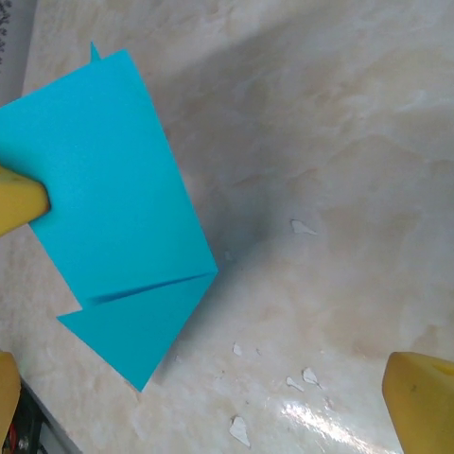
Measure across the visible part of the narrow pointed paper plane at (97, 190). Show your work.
Actual size ≈ 14.7 cm
Edges: (53, 82), (165, 355)
Size in pixels = sqrt((165 - 53)^2 + (355 - 82)^2) = 295 px
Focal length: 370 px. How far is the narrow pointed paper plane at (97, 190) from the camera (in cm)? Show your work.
Depth = focal length * actual size / size in pixels = 370 * 14.7 / 295 = 18.4 cm
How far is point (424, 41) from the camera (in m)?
0.156
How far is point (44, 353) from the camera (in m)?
0.433
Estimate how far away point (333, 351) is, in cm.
16.9
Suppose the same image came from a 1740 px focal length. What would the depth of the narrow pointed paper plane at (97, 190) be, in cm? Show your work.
Depth = focal length * actual size / size in pixels = 1740 * 14.7 / 295 = 86.7 cm
